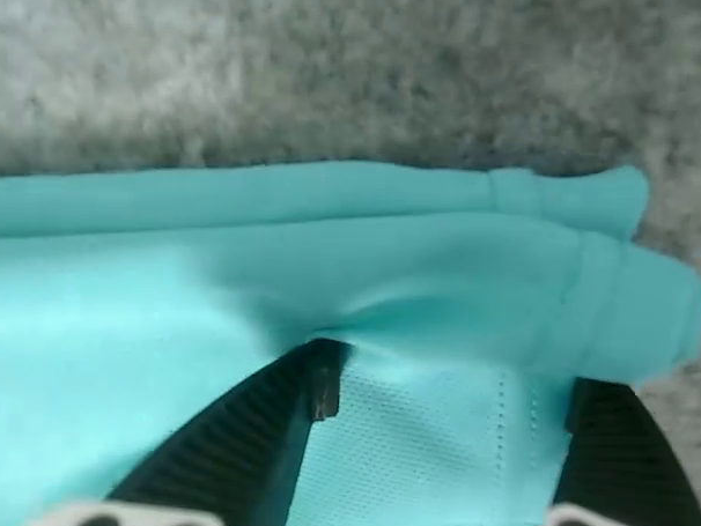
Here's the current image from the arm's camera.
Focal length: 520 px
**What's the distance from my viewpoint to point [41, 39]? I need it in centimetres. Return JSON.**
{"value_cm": 8.8}

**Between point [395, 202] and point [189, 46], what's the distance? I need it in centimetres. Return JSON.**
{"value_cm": 4.3}

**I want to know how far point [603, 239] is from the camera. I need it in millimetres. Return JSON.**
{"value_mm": 94}

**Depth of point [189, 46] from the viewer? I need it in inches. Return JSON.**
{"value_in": 3.5}

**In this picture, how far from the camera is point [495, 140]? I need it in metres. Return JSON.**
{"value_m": 0.095}

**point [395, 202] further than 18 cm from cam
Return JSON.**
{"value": false}

